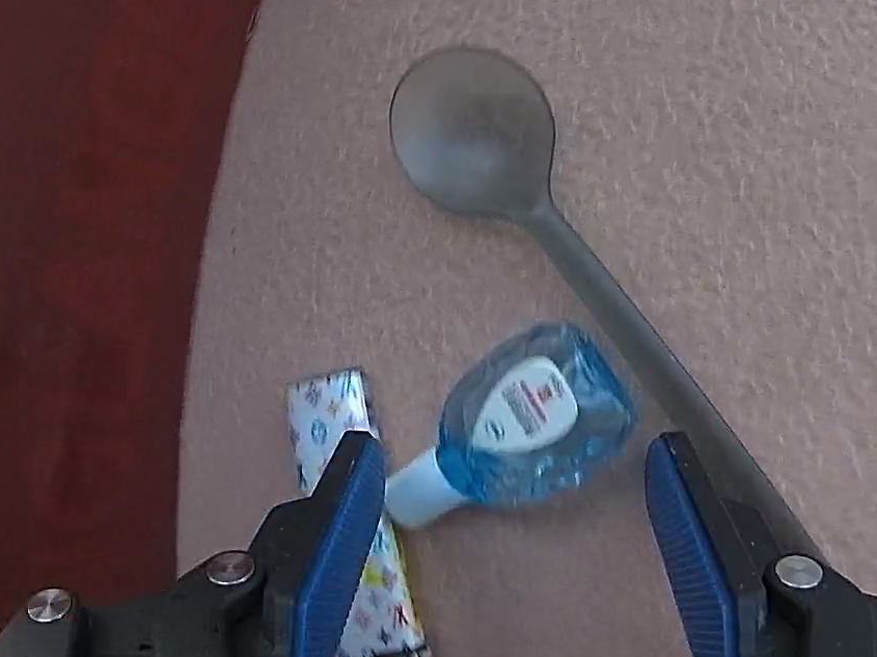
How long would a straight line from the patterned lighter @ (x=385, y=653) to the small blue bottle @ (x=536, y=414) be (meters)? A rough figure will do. Best guess: 0.07 meters.
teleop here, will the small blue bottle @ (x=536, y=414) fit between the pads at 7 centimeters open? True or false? True.
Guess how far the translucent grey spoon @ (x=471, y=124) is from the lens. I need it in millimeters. It's about 142 millimeters away.
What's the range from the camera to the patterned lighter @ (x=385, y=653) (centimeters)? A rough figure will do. Maybe 12 centimeters.
